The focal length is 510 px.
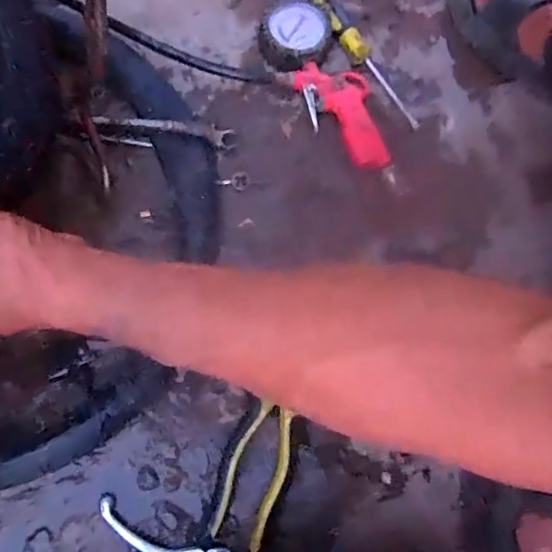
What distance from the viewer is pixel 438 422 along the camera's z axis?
0.225 m

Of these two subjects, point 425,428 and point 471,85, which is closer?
point 425,428

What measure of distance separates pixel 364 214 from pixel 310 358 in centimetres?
29.8

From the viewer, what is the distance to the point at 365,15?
0.575m

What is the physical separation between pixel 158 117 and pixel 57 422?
0.977 ft

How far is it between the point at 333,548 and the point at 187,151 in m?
0.364

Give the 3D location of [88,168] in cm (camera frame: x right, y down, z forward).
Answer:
(-18.0, -10.3, 47.6)

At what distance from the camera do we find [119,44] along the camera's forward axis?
48.6 centimetres

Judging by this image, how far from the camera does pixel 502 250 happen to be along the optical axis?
48.8 centimetres

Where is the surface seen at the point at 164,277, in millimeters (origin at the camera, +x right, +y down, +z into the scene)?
(-57, 1, 257)

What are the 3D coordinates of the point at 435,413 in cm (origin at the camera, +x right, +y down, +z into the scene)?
(6.8, 5.9, 22.6)

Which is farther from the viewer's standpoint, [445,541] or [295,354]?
[445,541]

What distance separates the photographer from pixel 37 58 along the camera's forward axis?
455 mm

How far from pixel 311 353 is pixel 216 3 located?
0.471m

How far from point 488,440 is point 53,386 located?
34.0 centimetres

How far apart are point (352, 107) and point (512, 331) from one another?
351mm

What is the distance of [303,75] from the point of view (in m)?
0.513

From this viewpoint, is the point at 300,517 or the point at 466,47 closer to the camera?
the point at 300,517

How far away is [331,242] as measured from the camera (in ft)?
1.629

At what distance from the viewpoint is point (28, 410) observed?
403 millimetres

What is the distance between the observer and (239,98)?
20.42 inches

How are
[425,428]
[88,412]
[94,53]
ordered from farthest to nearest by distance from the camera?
[94,53], [88,412], [425,428]

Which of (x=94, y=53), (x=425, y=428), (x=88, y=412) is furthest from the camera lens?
(x=94, y=53)
